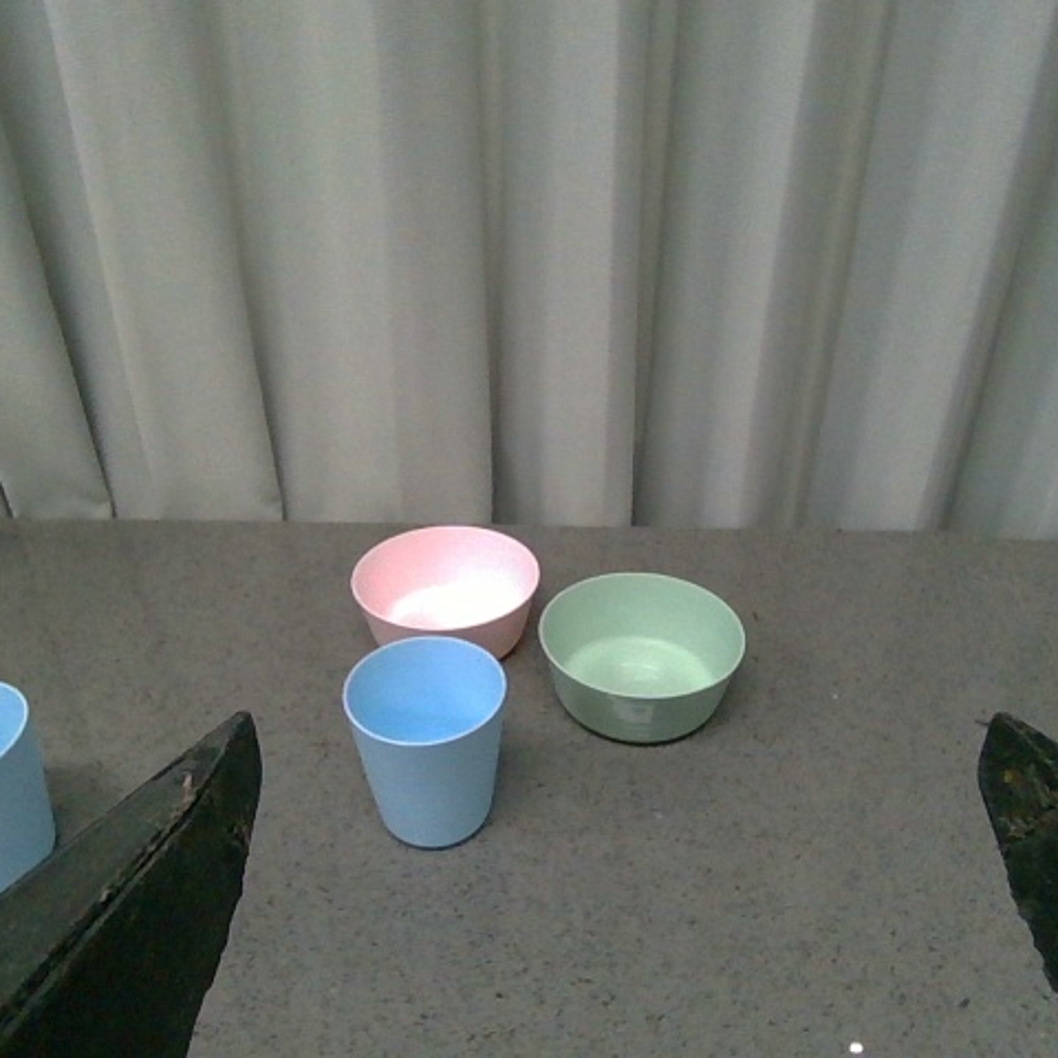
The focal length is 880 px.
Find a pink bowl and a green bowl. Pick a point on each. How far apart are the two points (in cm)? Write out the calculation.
Pink bowl: at (463, 583), depth ≈ 61.7 cm
Green bowl: at (644, 649), depth ≈ 56.2 cm
Offset across the image ≈ 12.6 cm
Depth offset = 61.7 − 56.2 = 5.5 cm
Straight-line distance = √(offset across the image² + depth offset²) = √(12.6² + 5.5²) = 13.7 cm
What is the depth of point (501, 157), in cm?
60.3
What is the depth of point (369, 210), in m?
0.584
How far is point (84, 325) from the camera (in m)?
0.648
